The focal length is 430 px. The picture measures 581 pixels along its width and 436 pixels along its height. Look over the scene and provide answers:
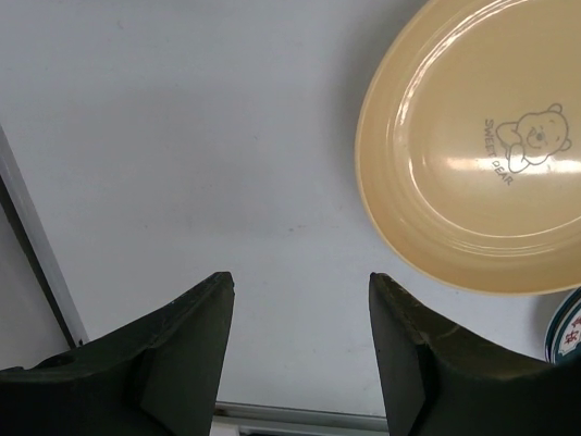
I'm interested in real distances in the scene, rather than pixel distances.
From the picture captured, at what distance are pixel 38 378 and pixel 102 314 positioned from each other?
366mm

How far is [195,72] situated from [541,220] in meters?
0.230

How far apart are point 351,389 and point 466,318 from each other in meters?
0.131

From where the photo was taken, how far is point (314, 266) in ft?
1.051

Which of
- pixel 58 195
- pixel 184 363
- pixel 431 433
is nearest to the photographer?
pixel 431 433

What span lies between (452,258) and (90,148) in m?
0.254

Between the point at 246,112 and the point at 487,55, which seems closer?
the point at 487,55

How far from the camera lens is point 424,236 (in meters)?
0.264

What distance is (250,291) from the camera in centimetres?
34.5

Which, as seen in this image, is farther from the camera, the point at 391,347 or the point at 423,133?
the point at 423,133

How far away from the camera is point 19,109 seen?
0.295 meters

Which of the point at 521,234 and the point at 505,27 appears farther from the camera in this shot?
the point at 521,234

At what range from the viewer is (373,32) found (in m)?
0.232

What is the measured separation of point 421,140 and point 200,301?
0.565 ft

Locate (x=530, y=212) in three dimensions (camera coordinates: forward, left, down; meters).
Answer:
(0.254, -0.148, -0.003)

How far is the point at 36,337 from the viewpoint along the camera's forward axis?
0.461 meters

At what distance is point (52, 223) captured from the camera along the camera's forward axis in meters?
0.343

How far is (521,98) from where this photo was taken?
22.2 centimetres

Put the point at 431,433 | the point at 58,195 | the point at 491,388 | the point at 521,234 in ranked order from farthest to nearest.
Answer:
the point at 58,195
the point at 521,234
the point at 431,433
the point at 491,388

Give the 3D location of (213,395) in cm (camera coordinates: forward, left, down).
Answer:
(12.5, 2.3, 5.2)

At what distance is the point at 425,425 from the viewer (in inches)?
2.81

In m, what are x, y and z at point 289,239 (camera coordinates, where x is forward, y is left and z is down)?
(0.312, 0.000, 0.016)

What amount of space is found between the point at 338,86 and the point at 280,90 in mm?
35
